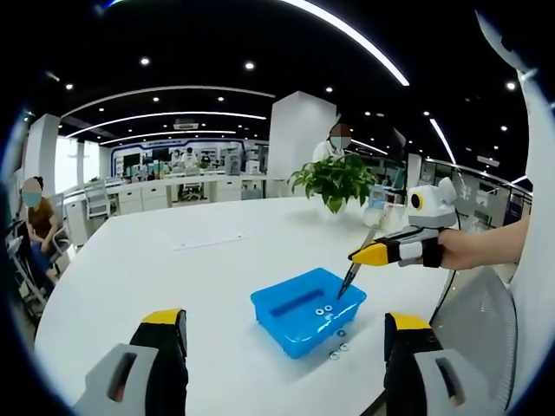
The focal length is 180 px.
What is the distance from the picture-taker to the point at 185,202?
4094mm

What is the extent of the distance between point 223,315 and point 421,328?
306 mm

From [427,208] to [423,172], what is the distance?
5696mm

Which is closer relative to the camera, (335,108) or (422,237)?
(422,237)

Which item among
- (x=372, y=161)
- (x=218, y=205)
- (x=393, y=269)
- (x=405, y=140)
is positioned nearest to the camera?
(x=393, y=269)

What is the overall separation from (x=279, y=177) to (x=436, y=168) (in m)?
4.557

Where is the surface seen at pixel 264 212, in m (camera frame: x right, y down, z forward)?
(-0.119, -0.061, 0.931)

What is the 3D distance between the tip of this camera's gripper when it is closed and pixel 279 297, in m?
0.206

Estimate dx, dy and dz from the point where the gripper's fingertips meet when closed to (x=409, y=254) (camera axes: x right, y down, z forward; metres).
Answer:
(0.156, -0.020, 0.084)

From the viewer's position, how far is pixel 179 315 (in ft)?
0.281

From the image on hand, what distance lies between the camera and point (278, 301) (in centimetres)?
30.8

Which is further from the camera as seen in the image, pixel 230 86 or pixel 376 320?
pixel 230 86

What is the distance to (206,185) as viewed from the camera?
14.136 ft

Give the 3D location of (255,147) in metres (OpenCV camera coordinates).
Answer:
(-1.129, -2.655, 5.837)

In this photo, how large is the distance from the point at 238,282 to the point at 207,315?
0.384ft

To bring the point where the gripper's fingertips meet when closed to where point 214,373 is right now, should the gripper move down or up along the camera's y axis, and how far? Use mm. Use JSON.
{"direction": "down", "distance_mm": 144}

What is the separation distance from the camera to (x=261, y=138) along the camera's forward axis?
576.5 cm

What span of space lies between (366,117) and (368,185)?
393.4cm

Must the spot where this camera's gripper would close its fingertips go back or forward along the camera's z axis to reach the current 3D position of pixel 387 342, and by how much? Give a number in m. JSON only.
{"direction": "back", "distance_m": 0.039}

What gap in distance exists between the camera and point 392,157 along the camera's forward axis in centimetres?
172.1

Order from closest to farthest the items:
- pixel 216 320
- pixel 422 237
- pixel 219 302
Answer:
pixel 422 237
pixel 216 320
pixel 219 302

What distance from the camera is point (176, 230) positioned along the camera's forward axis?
617 millimetres

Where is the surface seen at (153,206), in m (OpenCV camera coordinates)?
(-1.870, -0.251, 2.037)

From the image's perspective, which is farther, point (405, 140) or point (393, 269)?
point (405, 140)

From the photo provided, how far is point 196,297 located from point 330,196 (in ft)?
2.101

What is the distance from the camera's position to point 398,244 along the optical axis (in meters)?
0.208

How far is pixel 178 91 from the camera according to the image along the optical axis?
255.5 cm
